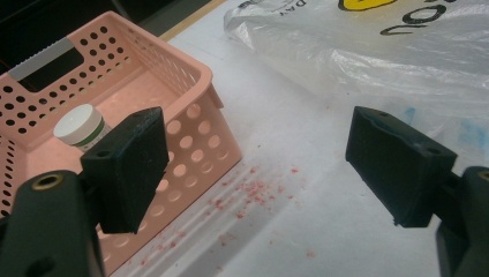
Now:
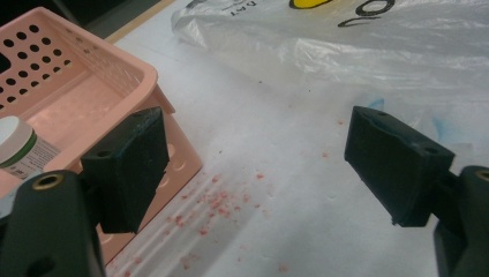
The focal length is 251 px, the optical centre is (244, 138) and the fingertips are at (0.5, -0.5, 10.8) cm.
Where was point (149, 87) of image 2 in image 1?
[205, 85]
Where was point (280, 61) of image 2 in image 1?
[317, 71]
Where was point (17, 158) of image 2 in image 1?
[90, 139]
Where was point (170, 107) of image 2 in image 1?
[219, 103]
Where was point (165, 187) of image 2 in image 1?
[209, 173]
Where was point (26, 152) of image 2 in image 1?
[96, 134]
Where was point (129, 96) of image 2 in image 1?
[187, 92]
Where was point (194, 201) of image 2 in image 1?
[233, 188]
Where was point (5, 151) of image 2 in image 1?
[81, 133]
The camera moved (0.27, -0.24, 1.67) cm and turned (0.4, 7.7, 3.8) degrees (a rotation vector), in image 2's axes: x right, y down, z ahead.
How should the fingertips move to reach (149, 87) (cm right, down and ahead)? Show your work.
In image 1: (205, 85)
Lens distortion: small
Corrected for the turn = (205, 85) rotated by (-0.4, -7.7, -3.8) degrees = (166, 89)
Shift in x = 166 - 149 = 17 px
Pixels from centre = 166 - 244 = -78 px
Depth = (focal length * move right - pixels from centre * move ahead) / shift = (251 * 0.27 - (-78) * 1.67) / 17 = (67.77 - (-130.26)) / 17 = 198.03 / 17 = 11.6 cm
Right of the camera = (x - centre x) * depth / focal length = (149 - 244) * 11.6 / 251 = -4.4 cm
Down from the camera = (y - centre y) * depth / focal length = (87 - 138) * 11.6 / 251 = -2.4 cm
From the fingertips = (right, down, depth) - fingertips = (-4.4, -2.4, 11.6) - (0.5, -0.5, 10.8) = (-4.9, -1.9, 0.8) cm
Between the fingers? maybe
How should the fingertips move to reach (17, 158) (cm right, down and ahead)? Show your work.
In image 1: (90, 139)
Lens distortion: small
Corrected for the turn = (90, 139) rotated by (-0.4, -7.7, -3.8) degrees = (40, 153)
Shift in x = 40 - 17 = 23 px
Pixels from centre = 40 - 244 = -204 px
Depth = (focal length * move right - pixels from centre * move ahead) / shift = (251 * 0.27 - (-204) * 1.67) / 23 = (67.77 - (-340.68)) / 23 = 408.45 / 23 = 17.8 cm
Right of the camera ~ -16.3 cm
Down from the camera ~ 1.4 cm
From the fingertips = (right, down, depth) - fingertips = (-16.3, 1.4, 17.8) - (0.5, -0.5, 10.8) = (-16.8, 1.9, 7.0) cm
Between the fingers? no
